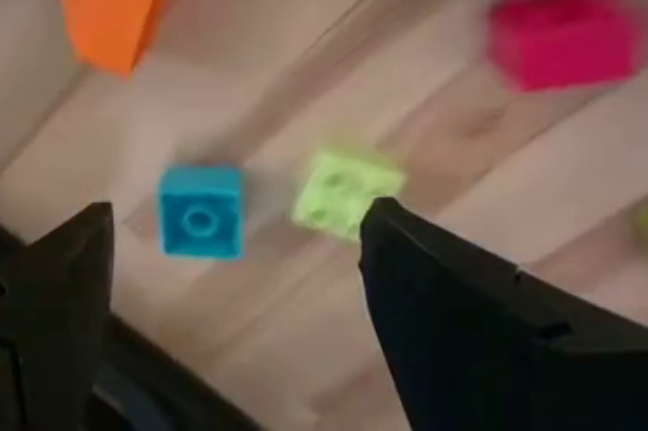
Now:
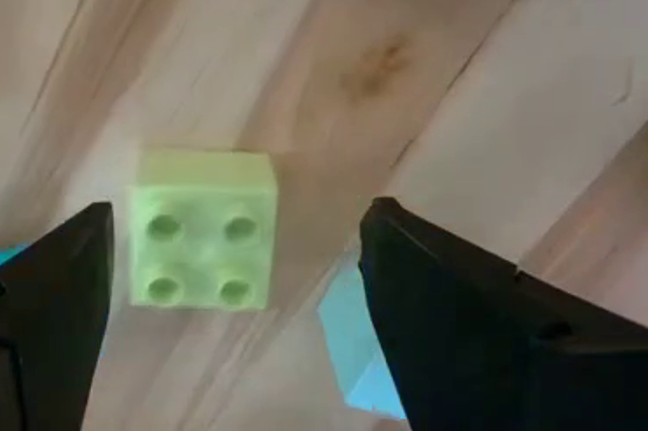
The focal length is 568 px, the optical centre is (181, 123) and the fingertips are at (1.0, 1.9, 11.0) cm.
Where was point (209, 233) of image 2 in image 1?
[358, 191]
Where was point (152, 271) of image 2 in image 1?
[316, 204]
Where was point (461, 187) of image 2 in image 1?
[507, 208]
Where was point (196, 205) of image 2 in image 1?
[356, 173]
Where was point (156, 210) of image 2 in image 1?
[332, 169]
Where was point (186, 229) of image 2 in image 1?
[346, 185]
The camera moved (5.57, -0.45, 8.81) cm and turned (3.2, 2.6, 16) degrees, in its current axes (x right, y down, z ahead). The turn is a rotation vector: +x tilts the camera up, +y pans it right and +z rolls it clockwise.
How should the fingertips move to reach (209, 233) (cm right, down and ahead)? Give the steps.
Match in image 1: (358, 191)
Lens distortion: small
Without the rotation = (358, 191) rotated by (-3.2, -2.6, -16) degrees = (347, 174)
Disparity in x = 347 − 209 = 138 px
Pixels from centre = 347 − 181 = 166 px
Depth = (focal length × move right − pixels from centre × move ahead) ÷ disparity = (568 × 5.57 − 166 × 8.81) ÷ 138 = (3163.76 − 1462.46) ÷ 138 = 1701.3 ÷ 138 = 12.3 cm
Right of the camera = (x − centre x) × depth ÷ focal length = (209 − 181) × 12.3 ÷ 568 = 0.6 cm
Down from the camera = (y − centre y) × depth ÷ focal length = (233 − 123) × 12.3 ÷ 568 = 2.4 cm
Offset = (right, down, depth) − fingertips = (0.6, 2.4, 12.3) − (1.0, 1.9, 11.0) = (-0.4, 0.5, 1.3) cm
If I closed now, would that point be between the fingertips? maybe
